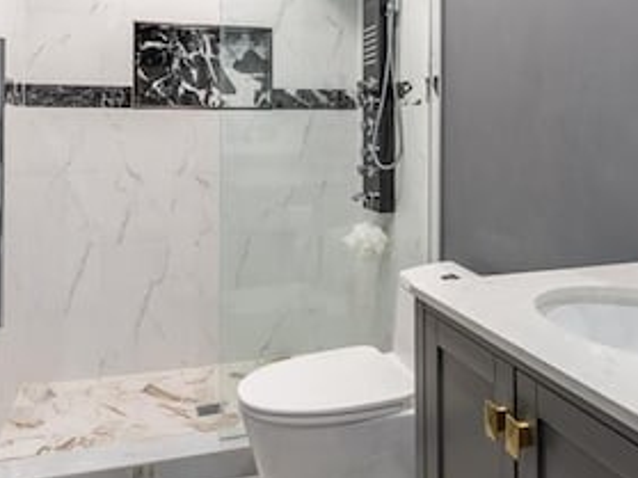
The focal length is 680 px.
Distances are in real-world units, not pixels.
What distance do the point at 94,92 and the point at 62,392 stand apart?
1315 mm

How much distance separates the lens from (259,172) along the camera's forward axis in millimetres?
2616

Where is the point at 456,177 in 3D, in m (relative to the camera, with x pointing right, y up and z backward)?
(0.48, 0.22, -2.31)

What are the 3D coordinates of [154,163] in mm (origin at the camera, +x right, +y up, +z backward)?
(-742, 358, -3166)

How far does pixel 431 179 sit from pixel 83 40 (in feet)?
5.54

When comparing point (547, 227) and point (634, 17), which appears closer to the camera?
point (634, 17)

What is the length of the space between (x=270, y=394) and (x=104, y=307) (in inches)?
61.8

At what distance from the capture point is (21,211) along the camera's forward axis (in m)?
3.05

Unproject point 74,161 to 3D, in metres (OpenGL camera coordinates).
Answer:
(-1.07, 0.36, -3.09)

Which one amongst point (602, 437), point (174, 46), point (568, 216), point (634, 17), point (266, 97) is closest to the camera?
point (602, 437)

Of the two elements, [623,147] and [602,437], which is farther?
[623,147]

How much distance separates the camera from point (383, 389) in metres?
1.89

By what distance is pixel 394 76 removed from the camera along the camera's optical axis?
256 centimetres

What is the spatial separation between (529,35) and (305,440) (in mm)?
1250

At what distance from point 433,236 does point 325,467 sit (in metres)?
0.97

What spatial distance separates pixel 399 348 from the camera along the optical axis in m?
2.17

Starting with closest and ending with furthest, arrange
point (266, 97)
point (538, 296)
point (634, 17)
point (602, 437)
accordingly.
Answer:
1. point (602, 437)
2. point (538, 296)
3. point (634, 17)
4. point (266, 97)

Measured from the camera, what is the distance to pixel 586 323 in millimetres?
1211

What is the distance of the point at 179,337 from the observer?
130 inches

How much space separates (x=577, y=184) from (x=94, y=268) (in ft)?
7.40

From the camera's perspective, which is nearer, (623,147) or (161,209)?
(623,147)

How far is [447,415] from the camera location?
123 centimetres

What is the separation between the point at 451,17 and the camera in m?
2.27
